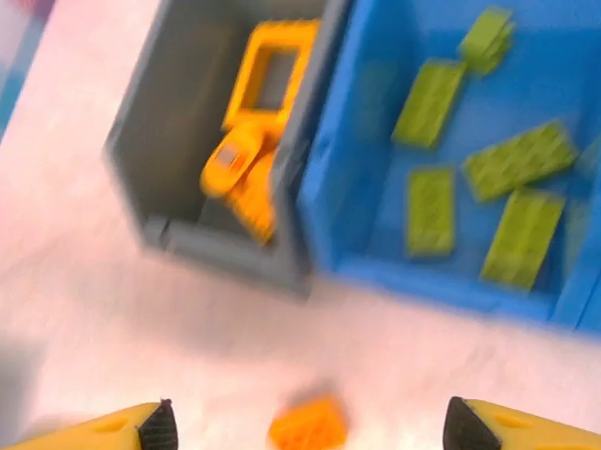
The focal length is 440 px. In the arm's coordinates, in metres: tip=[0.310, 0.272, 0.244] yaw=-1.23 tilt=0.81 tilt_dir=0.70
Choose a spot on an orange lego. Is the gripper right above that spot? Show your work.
Orange lego: at (308, 428)
Where the gripper would land: (427, 396)
Gap right in the image ≈ -0.079 m
Gap up in the image ≈ -0.020 m
Image right, in the arm's axes = (cos(yaw), sin(yaw)) = (cos(-1.23), sin(-1.23)) = (0.334, -0.942)
Image up, in the arm's axes = (-sin(yaw), cos(yaw)) = (0.942, 0.334)
Move = gap right * image right + gap up * image up = -0.079 * (0.334, -0.942) + (-0.020) * (0.942, 0.334) = (-0.045, 0.068) m
Goal = tip + move = (0.310, 0.272) + (-0.045, 0.068) = (0.265, 0.340) m
Distance to move = sqrt((-0.045)^2 + 0.068^2) = 0.082 m
Lined up (within 0.02 m)? 0.082 >= 0.02, so no
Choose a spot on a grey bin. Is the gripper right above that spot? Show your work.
Grey bin: at (165, 138)
Where the gripper would land: (427, 396)
Gap right in the image ≈ -0.178 m
Gap up in the image ≈ 0.202 m
Image right, in the arm's axes = (cos(yaw), sin(yaw)) = (cos(-1.23), sin(-1.23)) = (0.334, -0.942)
Image up, in the arm's axes = (-sin(yaw), cos(yaw)) = (0.942, 0.334)
Move = gap right * image right + gap up * image up = -0.178 * (0.334, -0.942) + 0.202 * (0.942, 0.334) = (0.131, 0.235) m
Goal = tip + move = (0.310, 0.272) + (0.131, 0.235) = (0.441, 0.507) m
Distance to move = sqrt(0.131^2 + 0.235^2) = 0.269 m
Lined up (within 0.02 m)? 0.269 >= 0.02, so no
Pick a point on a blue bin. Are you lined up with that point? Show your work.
Blue bin: at (358, 159)
Where the gripper would land: (427, 396)
Gap right in the image ≈ -0.022 m
Gap up in the image ≈ 0.150 m
Image right, in the arm's axes = (cos(yaw), sin(yaw)) = (cos(-1.23), sin(-1.23)) = (0.334, -0.942)
Image up, in the arm's axes = (-sin(yaw), cos(yaw)) = (0.942, 0.334)
Move = gap right * image right + gap up * image up = -0.022 * (0.334, -0.942) + 0.150 * (0.942, 0.334) = (0.134, 0.071) m
Goal = tip + move = (0.310, 0.272) + (0.134, 0.071) = (0.444, 0.343) m
Distance to move = sqrt(0.134^2 + 0.071^2) = 0.152 m
Lined up (within 0.02 m)? 0.152 >= 0.02, so no
